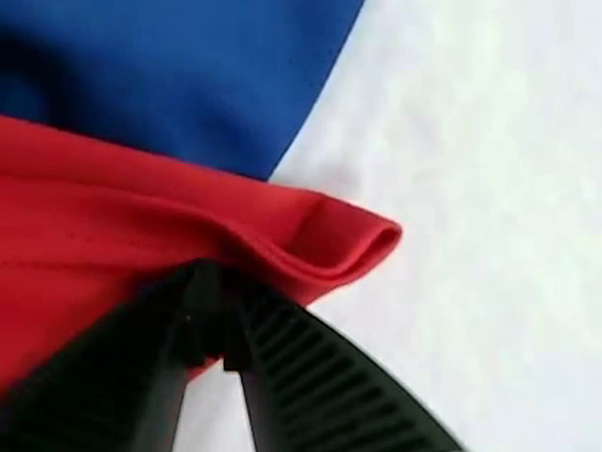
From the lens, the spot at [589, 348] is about 139 millimeters away.
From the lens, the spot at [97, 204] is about 117 millimeters away.
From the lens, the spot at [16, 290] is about 119 millimeters away.
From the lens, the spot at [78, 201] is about 117 millimeters away.
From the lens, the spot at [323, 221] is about 128 millimeters away.
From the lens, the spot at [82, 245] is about 121 millimeters away.
